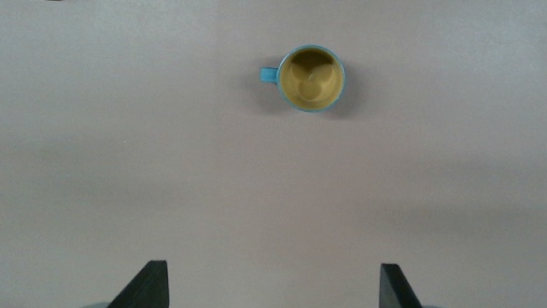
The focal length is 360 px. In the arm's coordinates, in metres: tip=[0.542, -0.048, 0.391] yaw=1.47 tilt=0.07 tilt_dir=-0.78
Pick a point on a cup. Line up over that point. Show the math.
Cup: at (310, 77)
Going straight down, the gripper lands at: (302, 135)
Gap right in the picture ≈ 0.012 m
Gap up in the picture ≈ 0.089 m
Picture right, in the arm's axes = (cos(yaw), sin(yaw)) = (cos(1.47), sin(1.47)) = (0.101, 0.995)
Picture up, in the arm's axes = (-sin(yaw), cos(yaw)) = (-0.995, 0.101)
Move = gap right * picture right + gap up * picture up = 0.012 * (0.101, 0.995) + 0.089 * (-0.995, 0.101) = (-0.087, 0.021) m
New position = tip + move = (0.542, -0.048) + (-0.087, 0.021) = (0.455, -0.027) m
Distance to move = sqrt((-0.087)^2 + 0.021^2) = 0.089 m
Lined up before moving (within 0.02 m)? 0.089 >= 0.02, so no
